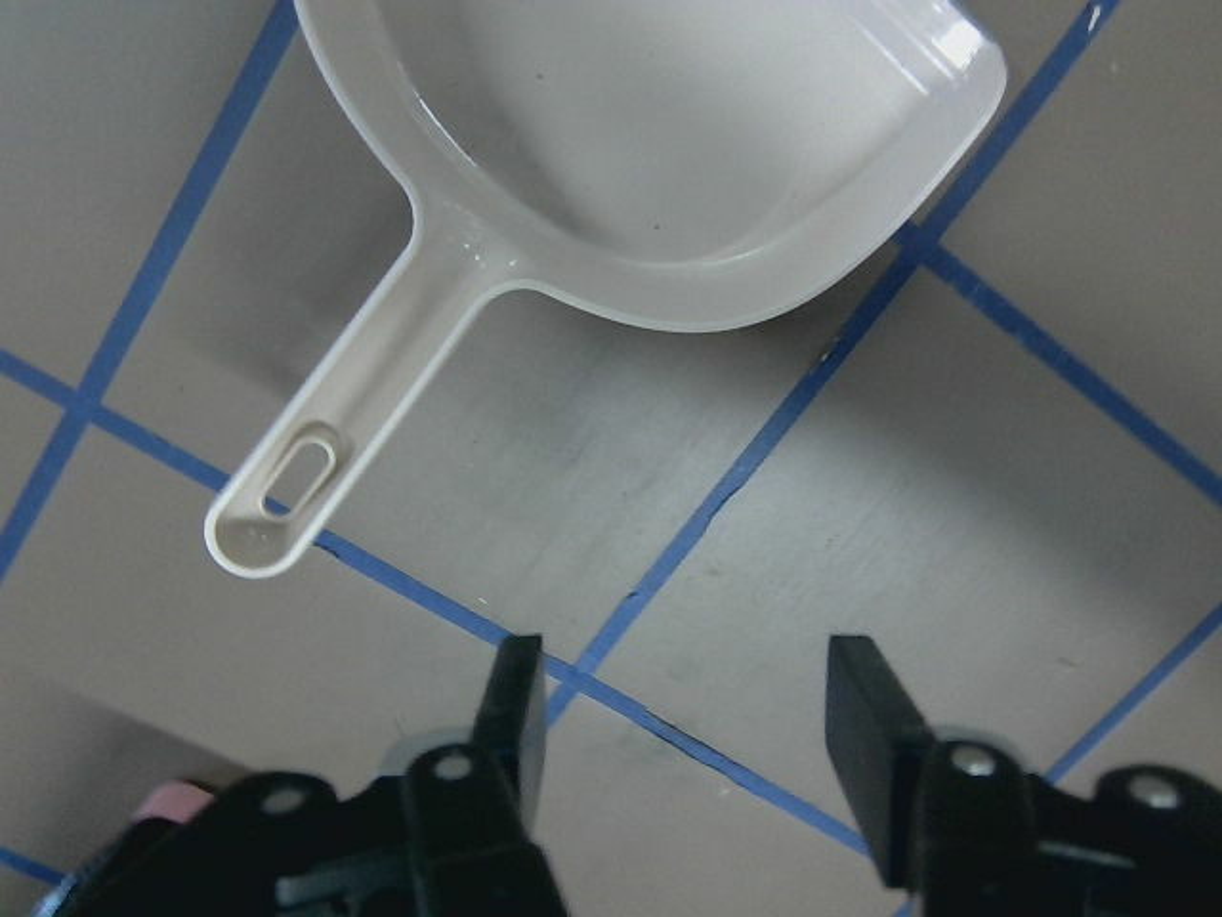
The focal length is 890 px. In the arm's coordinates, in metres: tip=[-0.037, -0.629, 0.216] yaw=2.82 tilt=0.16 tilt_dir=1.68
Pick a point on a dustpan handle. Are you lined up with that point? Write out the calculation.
Dustpan handle: at (375, 371)
Spot straight below the gripper: (629, 366)
Gap right in the picture ≈ -0.087 m
Gap up in the picture ≈ 0.017 m
Picture right, in the arm's axes = (cos(yaw), sin(yaw)) = (cos(2.82), sin(2.82)) = (-0.949, 0.316)
Picture up, in the arm's axes = (-sin(yaw), cos(yaw)) = (-0.316, -0.949)
Move = gap right × picture right + gap up × picture up = -0.087 × (-0.949, 0.316) + 0.017 × (-0.316, -0.949) = (0.077, -0.044) m
New position = tip + move = (-0.037, -0.629) + (0.077, -0.044) = (0.040, -0.673) m
Length of the move = √(0.077² + (-0.044)²) = 0.089 m
Lined up (within 0.02 m)? 0.089 ≥ 0.02, so no
